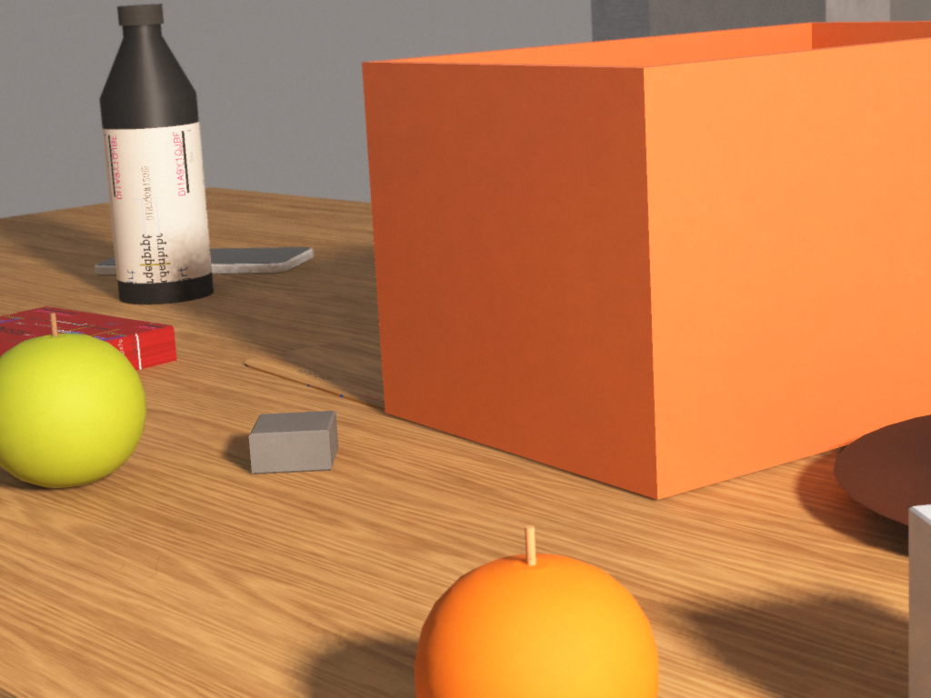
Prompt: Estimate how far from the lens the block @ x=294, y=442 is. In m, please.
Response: approximately 0.758 m

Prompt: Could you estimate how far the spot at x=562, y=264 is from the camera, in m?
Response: approximately 0.715 m

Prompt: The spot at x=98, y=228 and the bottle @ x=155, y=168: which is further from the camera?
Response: the spot at x=98, y=228

